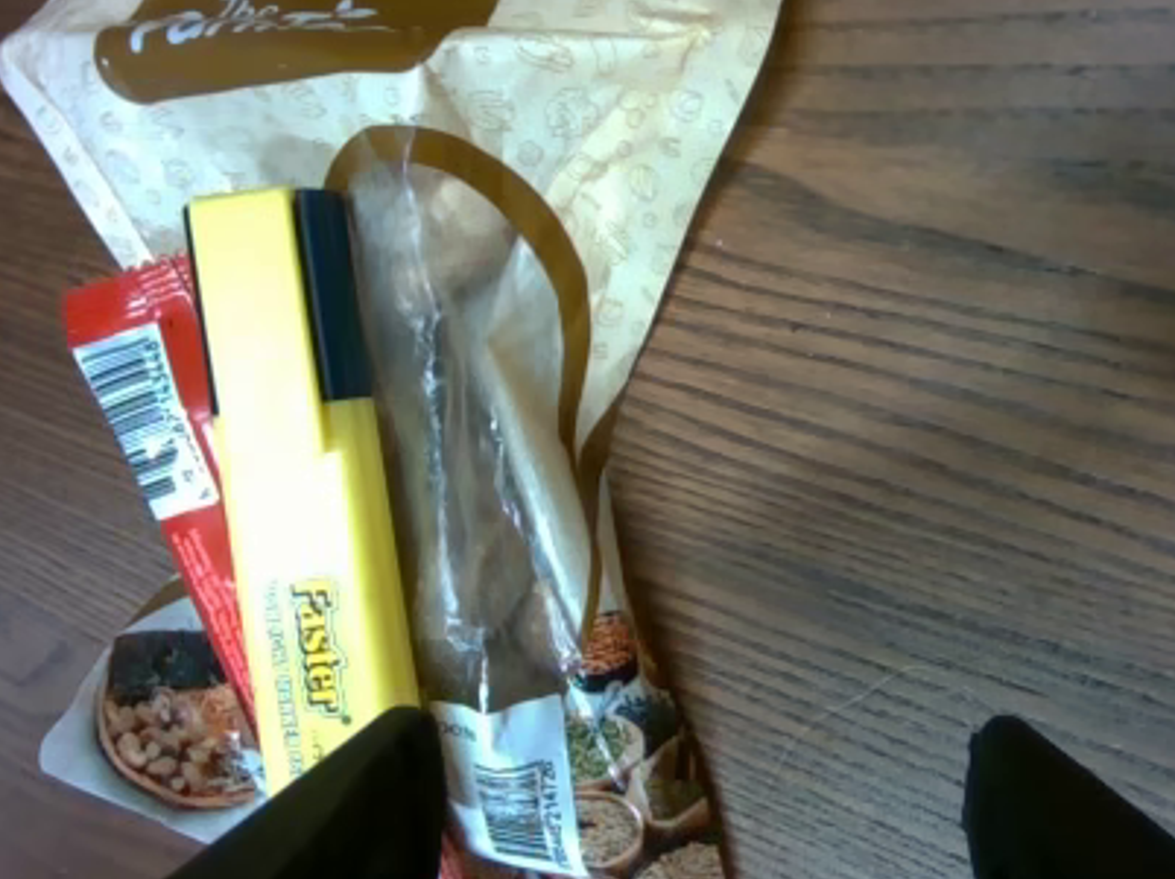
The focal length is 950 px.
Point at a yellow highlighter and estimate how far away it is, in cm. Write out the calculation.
Pixel: (270, 238)
Edge pixels: (226, 497), (382, 474)
Apparent size = sqrt((382 - 226)^2 + (497 - 474)^2) = 158 px
True size ≈ 2.3 cm
Distance from the camera = focal length * true size / apparent size = 950 * 2.3 / 158 = 13.8 cm
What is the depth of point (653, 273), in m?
0.164
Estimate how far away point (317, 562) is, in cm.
14.7
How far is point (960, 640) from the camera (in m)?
0.158
